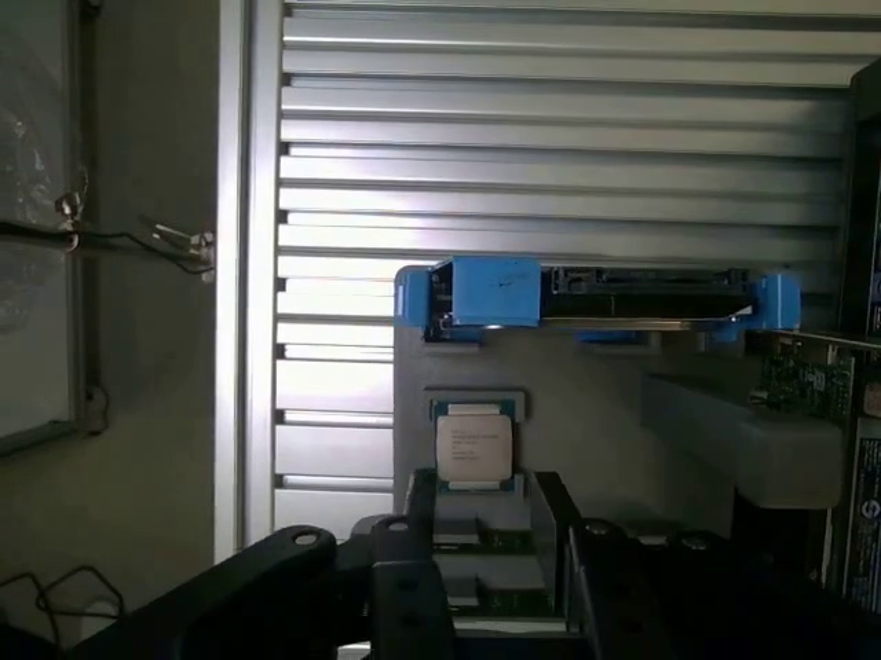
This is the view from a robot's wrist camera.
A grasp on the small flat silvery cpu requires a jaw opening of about 42 mm.
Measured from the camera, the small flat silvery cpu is 302 mm away.
